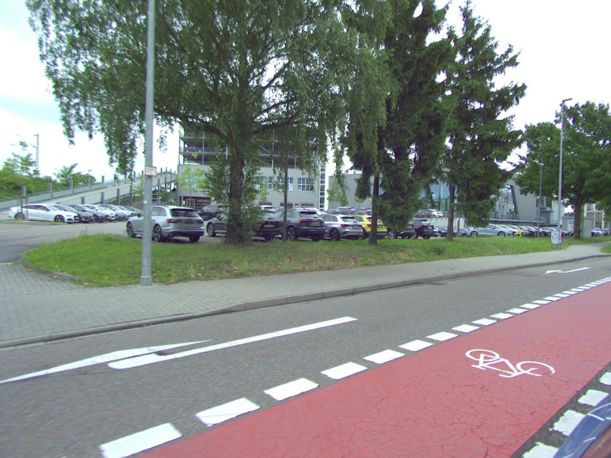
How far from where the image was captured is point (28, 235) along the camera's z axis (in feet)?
58.3

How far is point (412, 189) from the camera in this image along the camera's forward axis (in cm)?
1545

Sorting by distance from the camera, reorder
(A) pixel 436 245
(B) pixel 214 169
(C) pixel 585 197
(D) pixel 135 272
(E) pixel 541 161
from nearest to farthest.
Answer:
1. (D) pixel 135 272
2. (B) pixel 214 169
3. (A) pixel 436 245
4. (C) pixel 585 197
5. (E) pixel 541 161

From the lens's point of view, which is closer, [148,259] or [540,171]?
[148,259]

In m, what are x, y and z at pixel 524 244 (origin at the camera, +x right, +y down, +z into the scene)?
(13.79, 0.94, 24.66)

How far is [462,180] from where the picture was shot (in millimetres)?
21981

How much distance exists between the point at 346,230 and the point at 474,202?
285 inches

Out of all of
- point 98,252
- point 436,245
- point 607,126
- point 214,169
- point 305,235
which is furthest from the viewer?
point 607,126

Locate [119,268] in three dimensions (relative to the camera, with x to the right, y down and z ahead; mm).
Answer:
(-4353, 891, 8827)

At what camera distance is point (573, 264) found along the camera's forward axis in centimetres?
1786

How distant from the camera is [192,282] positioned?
8.36m

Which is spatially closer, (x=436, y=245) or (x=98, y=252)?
(x=98, y=252)

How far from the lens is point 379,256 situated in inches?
564

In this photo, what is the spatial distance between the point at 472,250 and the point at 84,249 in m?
16.7

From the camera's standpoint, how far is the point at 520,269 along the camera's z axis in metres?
15.1

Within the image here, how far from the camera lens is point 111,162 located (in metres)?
12.0

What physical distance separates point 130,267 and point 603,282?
42.7ft

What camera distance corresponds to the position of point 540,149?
139 feet

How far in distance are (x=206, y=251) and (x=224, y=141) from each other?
3651mm

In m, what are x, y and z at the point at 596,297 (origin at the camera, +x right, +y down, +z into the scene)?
(6.43, 1.47, 8.71)

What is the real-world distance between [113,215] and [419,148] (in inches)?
1236

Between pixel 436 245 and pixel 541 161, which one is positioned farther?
pixel 541 161

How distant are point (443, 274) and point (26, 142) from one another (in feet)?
99.2
